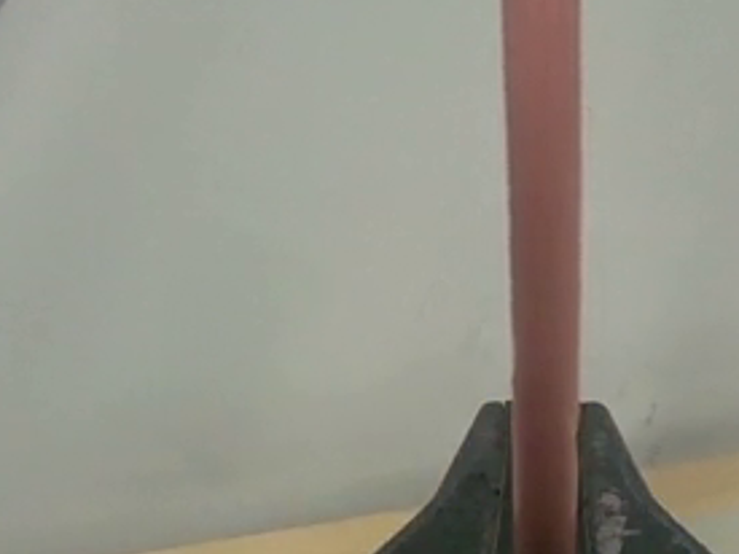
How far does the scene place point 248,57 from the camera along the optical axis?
21.08 inches

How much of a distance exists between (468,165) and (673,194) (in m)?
0.092

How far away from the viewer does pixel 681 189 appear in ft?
1.655

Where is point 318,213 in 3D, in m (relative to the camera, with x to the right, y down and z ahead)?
(-0.019, -0.027, 0.504)

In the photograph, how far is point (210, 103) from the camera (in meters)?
0.527

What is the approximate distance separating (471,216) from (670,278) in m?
0.090

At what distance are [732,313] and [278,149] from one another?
8.21 inches

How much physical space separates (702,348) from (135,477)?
0.232 m

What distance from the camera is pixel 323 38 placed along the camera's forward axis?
538 mm

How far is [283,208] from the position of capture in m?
0.505

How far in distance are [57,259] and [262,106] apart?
0.107m

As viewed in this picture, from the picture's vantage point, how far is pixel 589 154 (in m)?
0.512

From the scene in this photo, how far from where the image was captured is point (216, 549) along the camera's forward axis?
404 millimetres

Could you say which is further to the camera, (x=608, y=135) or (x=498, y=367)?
(x=608, y=135)

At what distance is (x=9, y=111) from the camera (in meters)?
0.527

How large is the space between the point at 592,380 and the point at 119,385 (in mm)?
188

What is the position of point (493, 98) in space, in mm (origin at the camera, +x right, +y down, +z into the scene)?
(57, -81, 524)

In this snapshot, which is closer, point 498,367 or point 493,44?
point 498,367

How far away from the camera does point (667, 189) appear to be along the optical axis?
504 millimetres

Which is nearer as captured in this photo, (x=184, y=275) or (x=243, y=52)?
(x=184, y=275)

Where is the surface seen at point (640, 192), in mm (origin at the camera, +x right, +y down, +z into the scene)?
(121, -38, 504)
